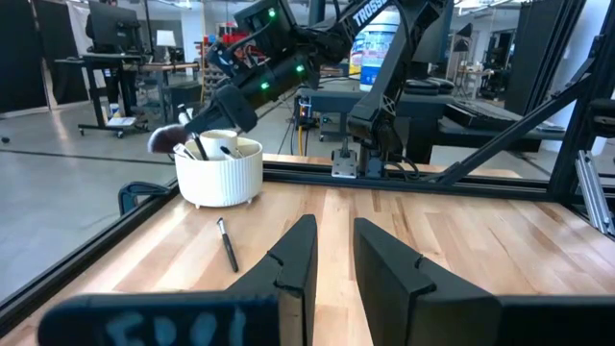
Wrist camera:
<question>Is the cup at pixel x=216, y=138 still farther away than 85 cm along the line the tool tip is pointing? Yes or no?</question>
<answer>no</answer>
<question>In this wrist-cam shot, is the cup at pixel x=216, y=138 right of the fingers? Yes or no?</question>
<answer>no</answer>
